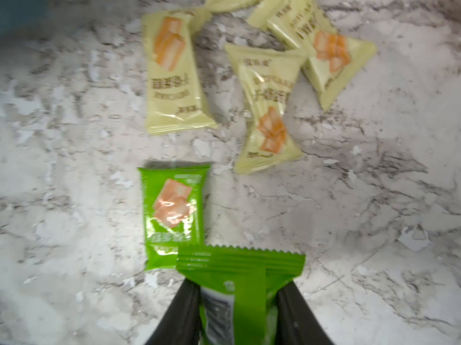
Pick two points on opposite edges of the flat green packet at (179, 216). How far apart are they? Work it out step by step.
True size ≈ 4.3 cm
Endpoints: (143, 218), (202, 216)
Apparent size = √((202 - 143)² + (218 - 216)²) = 59 px
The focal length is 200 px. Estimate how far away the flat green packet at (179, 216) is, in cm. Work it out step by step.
Depth = focal length × true size / apparent size = 200 × 4.3 / 59 = 14.6 cm
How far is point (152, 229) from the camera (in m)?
0.15
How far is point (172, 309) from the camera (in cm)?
7.1
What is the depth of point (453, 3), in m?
0.16
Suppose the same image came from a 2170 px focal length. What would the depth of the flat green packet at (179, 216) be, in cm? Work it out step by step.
Depth = focal length × true size / apparent size = 2170 × 4.3 / 59 = 158.2 cm
